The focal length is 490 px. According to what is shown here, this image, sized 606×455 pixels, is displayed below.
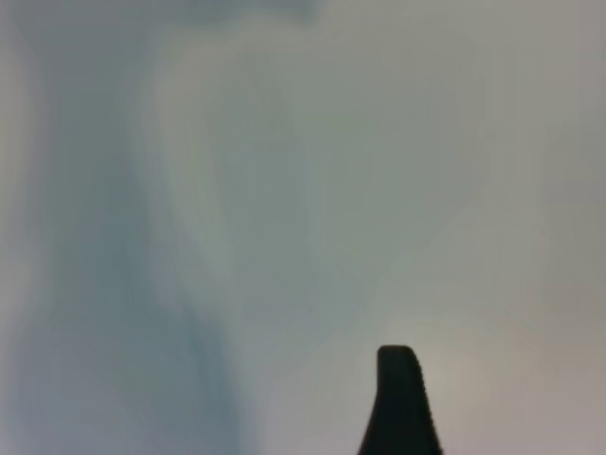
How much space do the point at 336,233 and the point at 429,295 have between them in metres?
0.07

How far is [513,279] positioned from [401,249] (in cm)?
7.1

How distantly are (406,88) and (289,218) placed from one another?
97 millimetres

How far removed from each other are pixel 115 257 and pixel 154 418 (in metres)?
0.11

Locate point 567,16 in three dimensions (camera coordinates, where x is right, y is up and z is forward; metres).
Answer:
(0.141, 0.108, 0.268)

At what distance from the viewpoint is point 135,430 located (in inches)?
12.22

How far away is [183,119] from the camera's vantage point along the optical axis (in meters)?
0.27

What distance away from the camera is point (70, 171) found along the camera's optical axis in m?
0.27

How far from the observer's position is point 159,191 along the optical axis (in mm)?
274

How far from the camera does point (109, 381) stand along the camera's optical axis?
30.1 centimetres

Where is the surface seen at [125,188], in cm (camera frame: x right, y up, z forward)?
(-10.2, 1.5, 27.3)

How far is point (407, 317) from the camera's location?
299mm

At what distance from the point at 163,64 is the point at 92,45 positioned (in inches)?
1.44

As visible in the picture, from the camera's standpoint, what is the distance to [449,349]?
0.31 metres

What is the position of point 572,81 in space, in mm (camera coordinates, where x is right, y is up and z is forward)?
(145, 73, 271)

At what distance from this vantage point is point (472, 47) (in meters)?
0.27

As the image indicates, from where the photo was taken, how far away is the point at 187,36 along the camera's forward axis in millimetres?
255

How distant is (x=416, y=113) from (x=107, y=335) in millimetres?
221
